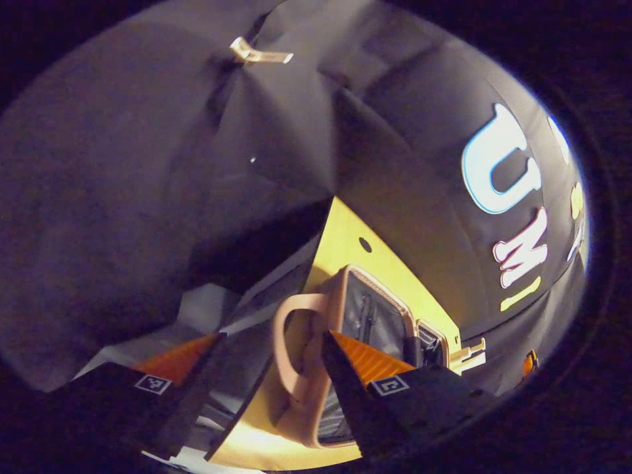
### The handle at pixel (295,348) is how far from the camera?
About 21.8 cm.

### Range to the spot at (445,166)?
Its depth is about 44.0 cm.

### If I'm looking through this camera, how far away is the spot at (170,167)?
Somewhere near 26.6 cm.

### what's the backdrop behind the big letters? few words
dark, creased black material

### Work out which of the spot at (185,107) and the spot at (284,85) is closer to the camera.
the spot at (185,107)

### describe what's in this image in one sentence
A fisheye view past two dark gripper fingers with orange ribbed pads shows a brownish-pink container with a loop handle on a yellow surface, with dark material around it and colorful letters on the right.

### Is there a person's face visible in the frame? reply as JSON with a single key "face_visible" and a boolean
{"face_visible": false}

